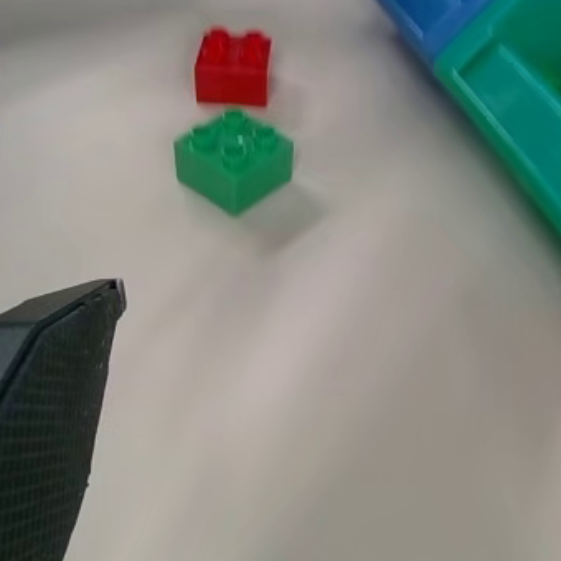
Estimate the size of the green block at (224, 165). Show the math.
Actual span ~ 4.1 cm
Edge pixels: (191, 187), (277, 132)
Span in pixels = sqrt((277 - 191)**2 + (187 - 132)**2) = 102 px
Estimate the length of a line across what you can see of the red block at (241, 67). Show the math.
Actual span ~ 3.2 cm
Edge pixels: (195, 64), (267, 69)
Span in pixels = sqrt((267 - 195)**2 + (69 - 64)**2) = 72 px
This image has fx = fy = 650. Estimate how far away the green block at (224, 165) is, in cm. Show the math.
Depth = focal length * actual span / span in pixels = 650 * 4.1 / 102 = 26.1 cm
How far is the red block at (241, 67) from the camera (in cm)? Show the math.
Depth = focal length * actual span / span in pixels = 650 * 3.2 / 72 = 28.9 cm
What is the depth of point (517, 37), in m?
0.259
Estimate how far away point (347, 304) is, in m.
0.225
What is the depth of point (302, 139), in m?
0.291
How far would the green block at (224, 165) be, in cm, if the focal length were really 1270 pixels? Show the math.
Depth = focal length * actual span / span in pixels = 1270 * 4.1 / 102 = 51.0 cm
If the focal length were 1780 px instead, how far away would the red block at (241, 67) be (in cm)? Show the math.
Depth = focal length * actual span / span in pixels = 1780 * 3.2 / 72 = 79.1 cm
